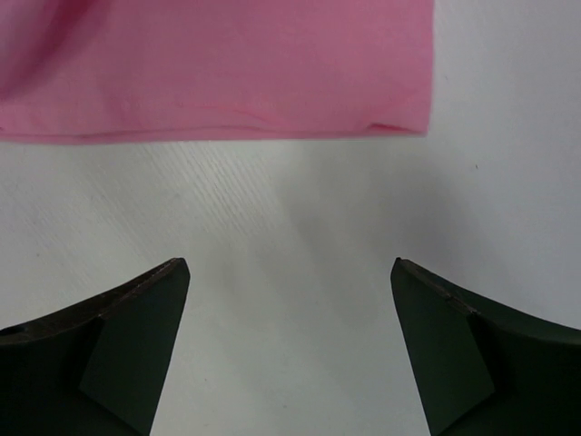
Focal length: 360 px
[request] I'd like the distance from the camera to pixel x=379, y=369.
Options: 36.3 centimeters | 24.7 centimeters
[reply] 24.7 centimeters
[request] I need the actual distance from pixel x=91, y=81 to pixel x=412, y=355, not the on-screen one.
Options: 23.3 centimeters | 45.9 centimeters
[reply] 23.3 centimeters
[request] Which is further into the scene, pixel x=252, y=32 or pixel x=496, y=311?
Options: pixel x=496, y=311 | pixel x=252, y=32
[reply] pixel x=252, y=32
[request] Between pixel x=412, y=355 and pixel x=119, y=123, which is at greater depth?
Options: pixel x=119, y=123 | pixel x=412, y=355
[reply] pixel x=119, y=123
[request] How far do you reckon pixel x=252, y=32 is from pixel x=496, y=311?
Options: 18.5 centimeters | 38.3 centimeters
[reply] 18.5 centimeters
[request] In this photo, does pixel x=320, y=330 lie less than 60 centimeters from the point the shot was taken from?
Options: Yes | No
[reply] Yes
